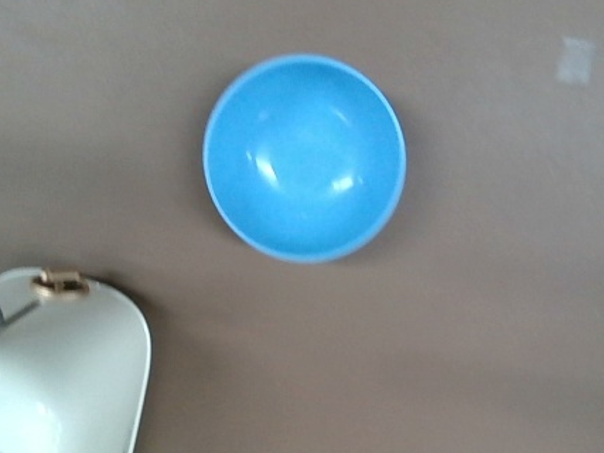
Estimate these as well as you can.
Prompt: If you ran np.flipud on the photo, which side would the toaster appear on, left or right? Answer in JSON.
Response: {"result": "left"}

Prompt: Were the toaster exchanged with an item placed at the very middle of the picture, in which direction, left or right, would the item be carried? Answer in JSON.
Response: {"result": "left"}

